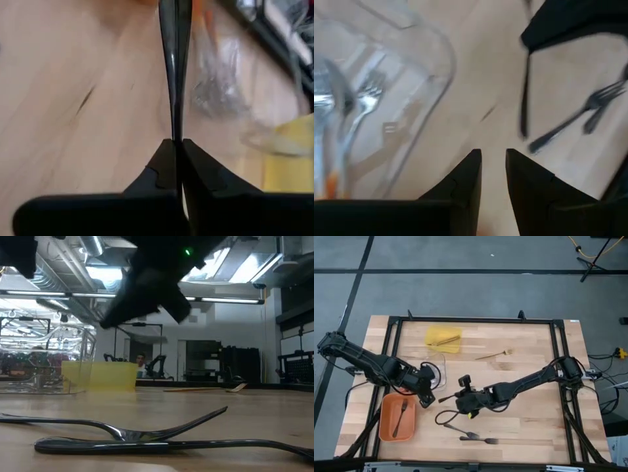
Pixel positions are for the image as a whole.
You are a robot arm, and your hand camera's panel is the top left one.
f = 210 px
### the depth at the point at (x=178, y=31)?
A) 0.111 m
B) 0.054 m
A

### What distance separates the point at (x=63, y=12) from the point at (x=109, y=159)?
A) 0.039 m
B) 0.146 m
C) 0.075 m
B

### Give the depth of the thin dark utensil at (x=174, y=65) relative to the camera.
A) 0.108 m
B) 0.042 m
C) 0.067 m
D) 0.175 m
A

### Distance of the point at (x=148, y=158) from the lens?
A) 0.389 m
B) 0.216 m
B

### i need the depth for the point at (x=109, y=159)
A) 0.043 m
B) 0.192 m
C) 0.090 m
B

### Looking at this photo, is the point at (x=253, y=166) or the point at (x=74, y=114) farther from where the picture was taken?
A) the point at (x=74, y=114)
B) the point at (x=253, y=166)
B

